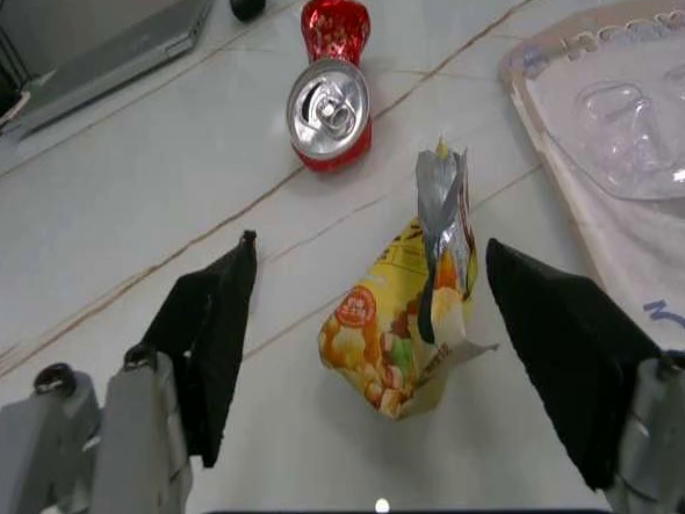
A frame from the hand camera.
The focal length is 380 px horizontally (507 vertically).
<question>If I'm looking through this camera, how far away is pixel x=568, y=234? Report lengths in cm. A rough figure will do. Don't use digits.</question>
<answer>seventeen centimetres</answer>
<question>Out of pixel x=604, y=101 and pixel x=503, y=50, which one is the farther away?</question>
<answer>pixel x=503, y=50</answer>
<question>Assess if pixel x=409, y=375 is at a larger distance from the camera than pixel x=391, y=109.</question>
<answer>no</answer>
